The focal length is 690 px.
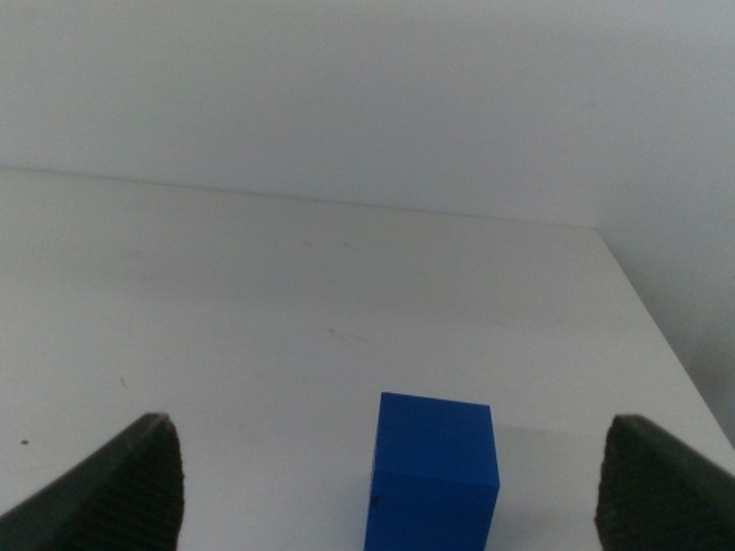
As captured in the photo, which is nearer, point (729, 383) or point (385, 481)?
point (385, 481)

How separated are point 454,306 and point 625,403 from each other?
0.13m

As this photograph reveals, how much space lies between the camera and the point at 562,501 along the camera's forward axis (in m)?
0.33

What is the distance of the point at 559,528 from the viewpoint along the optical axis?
312 millimetres

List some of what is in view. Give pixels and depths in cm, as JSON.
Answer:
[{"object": "blue cube", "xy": [435, 469], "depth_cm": 26.6}]

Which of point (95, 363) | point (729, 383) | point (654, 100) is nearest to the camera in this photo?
point (95, 363)

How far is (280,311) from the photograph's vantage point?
0.46 m

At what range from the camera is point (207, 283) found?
1.599 ft

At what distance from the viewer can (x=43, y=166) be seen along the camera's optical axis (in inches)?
25.43

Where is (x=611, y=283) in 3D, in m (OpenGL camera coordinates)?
(0.192, -0.007, -0.552)

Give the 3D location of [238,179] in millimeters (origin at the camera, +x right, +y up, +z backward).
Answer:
(-122, 90, -647)

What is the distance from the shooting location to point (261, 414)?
364mm

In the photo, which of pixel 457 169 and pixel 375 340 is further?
pixel 457 169

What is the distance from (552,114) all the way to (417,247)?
0.558 ft

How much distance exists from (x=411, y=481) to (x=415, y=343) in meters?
0.18

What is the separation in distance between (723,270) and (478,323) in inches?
13.27

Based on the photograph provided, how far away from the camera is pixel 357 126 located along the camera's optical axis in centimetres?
62.0

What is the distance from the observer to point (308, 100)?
61.1 cm
